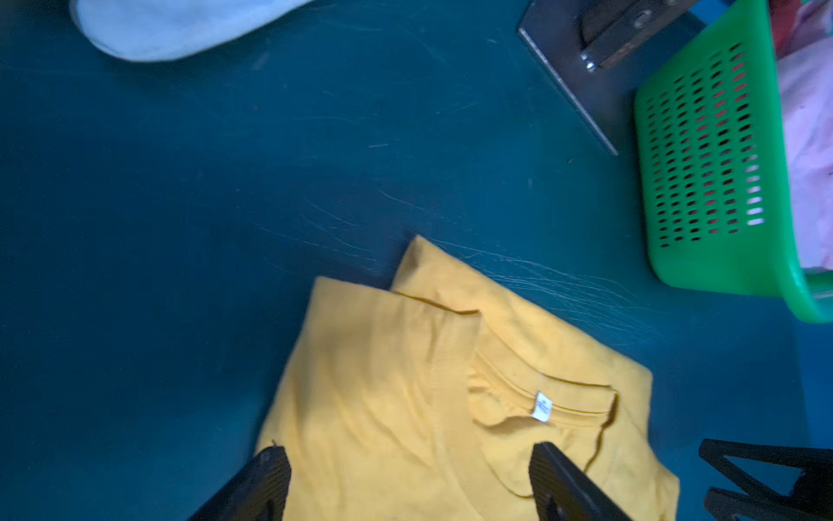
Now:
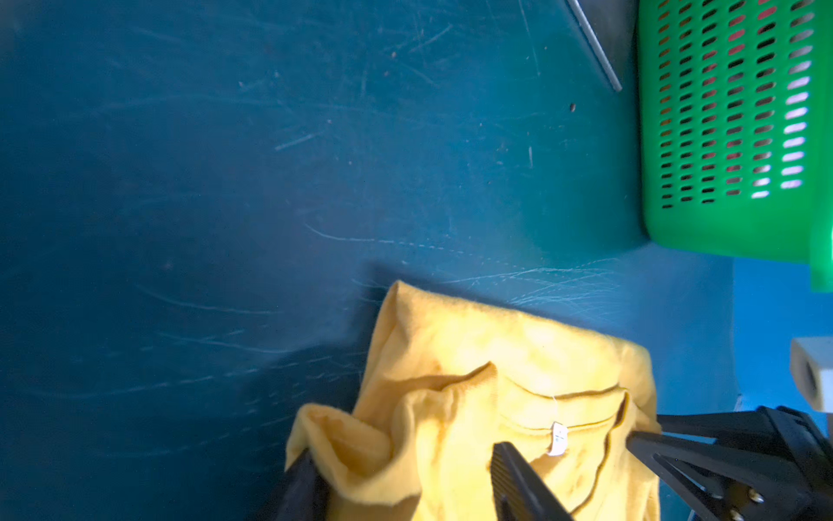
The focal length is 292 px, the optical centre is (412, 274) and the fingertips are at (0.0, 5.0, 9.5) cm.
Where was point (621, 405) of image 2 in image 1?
[613, 406]
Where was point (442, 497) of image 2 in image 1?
[431, 392]
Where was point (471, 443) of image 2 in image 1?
[454, 355]
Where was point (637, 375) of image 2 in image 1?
[631, 389]
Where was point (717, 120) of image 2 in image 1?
[694, 176]
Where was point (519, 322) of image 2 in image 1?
[506, 293]
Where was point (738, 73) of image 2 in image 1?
[704, 144]
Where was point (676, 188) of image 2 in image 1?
[670, 230]
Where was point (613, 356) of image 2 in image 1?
[602, 357]
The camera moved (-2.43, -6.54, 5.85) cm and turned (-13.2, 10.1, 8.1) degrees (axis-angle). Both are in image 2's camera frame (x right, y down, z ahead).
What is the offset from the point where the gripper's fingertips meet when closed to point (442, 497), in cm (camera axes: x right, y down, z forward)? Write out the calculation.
Match in image 1: (431, 392)
Lens distortion: small
Without the rotation = (431, 392) rotated by (13.2, -10.1, -8.1) degrees = (391, 319)
Shift in y = 319 - 497 = -178 px
Pixels from centre = 319 - 274 = 45 px
Depth = (focal length * move down - pixels from centre * move ahead) / shift = (292 * (-6.54) - 45 * 5.85) / (-178) = (-1909.68 - 263.25) / (-178) = -2172.93 / (-178) = 12.2 cm
Right of the camera ~ 1.3 cm
Down from the camera ~ 8.7 cm
From the fingertips = (right, down, depth) - fingertips = (1.3, 8.7, 12.2) - (0.0, 5.0, 9.5) = (1.3, 3.7, 2.7) cm
Between the fingers? no
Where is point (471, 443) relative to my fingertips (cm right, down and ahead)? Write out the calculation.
Match in image 1: (454, 355)
Lens distortion: small
Without the rotation = (454, 355) rotated by (13.2, -10.1, -8.1) degrees = (407, 282)
Shift in y = 282 - 443 = -161 px
Pixels from centre = 282 - 274 = 8 px
Depth = (focal length * move down - pixels from centre * move ahead) / shift = (292 * (-6.54) - 8 * 5.85) / (-161) = (-1909.68 - 46.8) / (-161) = -1956.48 / (-161) = 12.2 cm
Right of the camera ~ 2.5 cm
Down from the camera ~ 6.6 cm
From the fingertips = (right, down, depth) - fingertips = (2.5, 6.6, 12.2) - (0.0, 5.0, 9.5) = (2.5, 1.6, 2.7) cm
Between the fingers? no
